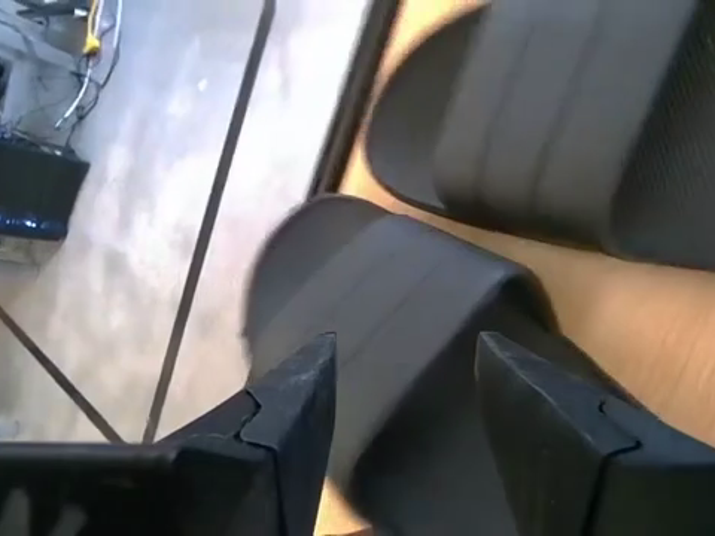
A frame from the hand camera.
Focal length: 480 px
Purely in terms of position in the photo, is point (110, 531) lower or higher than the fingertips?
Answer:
Point (110, 531) is lower in the photo.
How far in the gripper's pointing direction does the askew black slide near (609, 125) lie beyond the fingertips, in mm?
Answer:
About 39 millimeters along the axis.
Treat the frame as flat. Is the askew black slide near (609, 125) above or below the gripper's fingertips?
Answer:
In the frame, the askew black slide near (609, 125) is above the gripper's fingertips.
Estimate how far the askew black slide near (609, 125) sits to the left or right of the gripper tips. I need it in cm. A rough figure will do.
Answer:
6 centimeters right, more or less.
